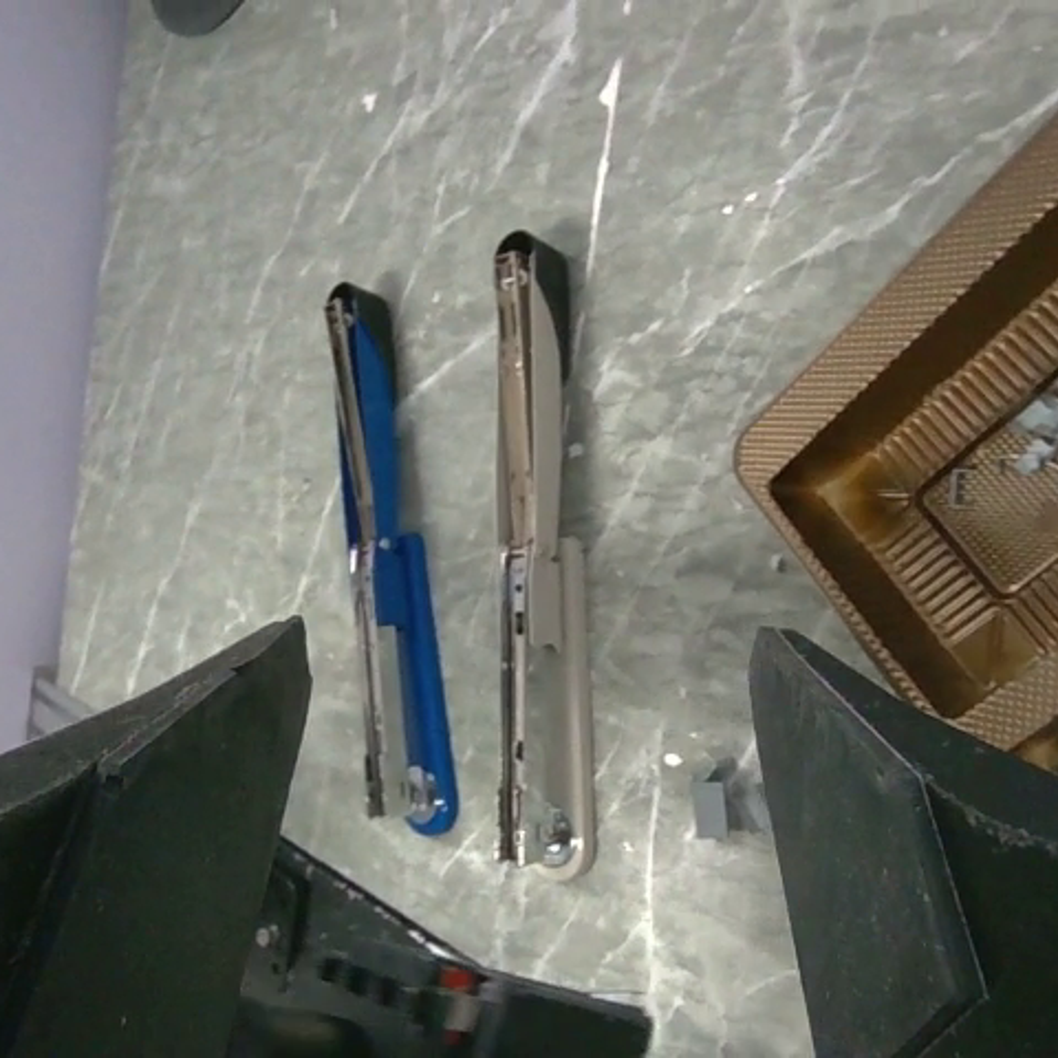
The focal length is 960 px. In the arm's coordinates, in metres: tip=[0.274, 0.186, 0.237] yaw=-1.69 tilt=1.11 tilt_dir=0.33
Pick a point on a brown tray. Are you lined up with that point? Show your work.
Brown tray: pixel (1015, 618)
Spot straight below the gripper: (992, 617)
Offset right in the picture ~ 0.007 m
Offset up in the picture ~ 0.000 m
Picture right, in the arm's axes = (cos(yaw), sin(yaw)) = (cos(-1.69), sin(-1.69)) = (-0.119, -0.993)
Picture up, in the arm's axes = (-sin(yaw), cos(yaw)) = (0.993, -0.119)
Move = offset right * picture right + offset up * picture up = 0.007 * (-0.119, -0.993) + 0.000 * (0.993, -0.119) = (-0.001, -0.007) m
New position = tip + move = (0.274, 0.186) + (-0.001, -0.007) = (0.273, 0.179) m
Distance to move = sqrt((-0.001)**2 + (-0.007)**2) = 0.007 m
Lined up (within 0.02 m)? 0.007 < 0.02, so yes
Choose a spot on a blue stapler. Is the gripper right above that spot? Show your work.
Blue stapler: pixel (391, 596)
Spot straight below the gripper: (992, 617)
Offset right in the picture ~ -0.285 m
Offset up in the picture ~ 0.006 m
Picture right, in the arm's axes = (cos(yaw), sin(yaw)) = (cos(-1.69), sin(-1.69)) = (-0.119, -0.993)
Picture up, in the arm's axes = (-sin(yaw), cos(yaw)) = (0.993, -0.119)
Move = offset right * picture right + offset up * picture up = -0.285 * (-0.119, -0.993) + 0.006 * (0.993, -0.119) = (0.040, 0.282) m
New position = tip + move = (0.274, 0.186) + (0.040, 0.282) = (0.314, 0.468) m
Distance to move = sqrt(0.040**2 + 0.282**2) = 0.285 m
Lined up (within 0.02 m)? 0.285 >= 0.02, so no
